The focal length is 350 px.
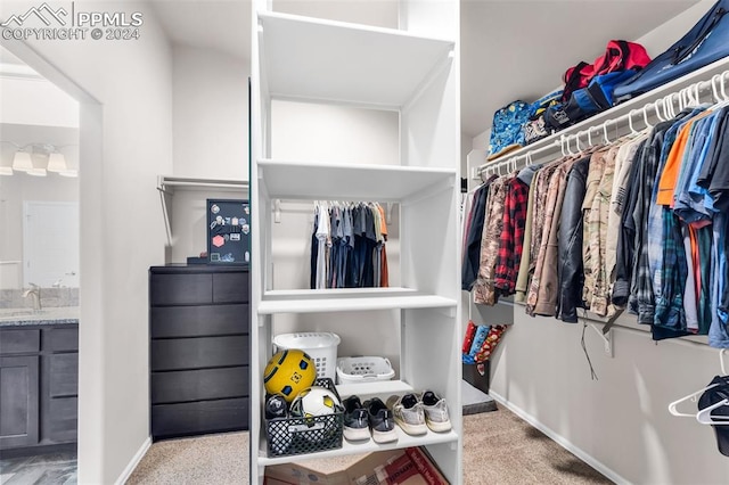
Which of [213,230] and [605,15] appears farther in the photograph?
[213,230]

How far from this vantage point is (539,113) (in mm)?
2004

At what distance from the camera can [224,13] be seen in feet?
7.68

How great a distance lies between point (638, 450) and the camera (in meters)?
1.73

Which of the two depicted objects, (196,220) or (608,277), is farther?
(196,220)

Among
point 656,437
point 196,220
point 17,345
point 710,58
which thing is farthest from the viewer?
point 196,220

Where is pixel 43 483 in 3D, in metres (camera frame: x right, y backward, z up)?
(-1.69, -1.85, -1.27)

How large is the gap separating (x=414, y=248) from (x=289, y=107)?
7.14 feet

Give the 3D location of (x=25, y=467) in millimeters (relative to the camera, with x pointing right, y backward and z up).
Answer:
(-1906, -1971, -1265)

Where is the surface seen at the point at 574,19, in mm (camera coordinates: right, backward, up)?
(1066, -1777, 1130)

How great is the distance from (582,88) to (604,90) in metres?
0.19

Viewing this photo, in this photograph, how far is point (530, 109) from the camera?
2.26m

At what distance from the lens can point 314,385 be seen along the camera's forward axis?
1.24 metres

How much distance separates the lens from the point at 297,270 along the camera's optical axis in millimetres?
3078

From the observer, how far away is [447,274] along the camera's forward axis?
3.93ft

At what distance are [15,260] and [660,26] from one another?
3977 mm

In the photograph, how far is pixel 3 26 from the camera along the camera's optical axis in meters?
1.18

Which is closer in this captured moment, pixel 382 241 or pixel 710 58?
pixel 710 58

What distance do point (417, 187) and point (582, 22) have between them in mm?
1372

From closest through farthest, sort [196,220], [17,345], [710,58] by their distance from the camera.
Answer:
[710,58]
[17,345]
[196,220]

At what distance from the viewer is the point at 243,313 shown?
242 centimetres

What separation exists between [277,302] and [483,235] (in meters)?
1.24

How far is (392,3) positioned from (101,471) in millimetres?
2889
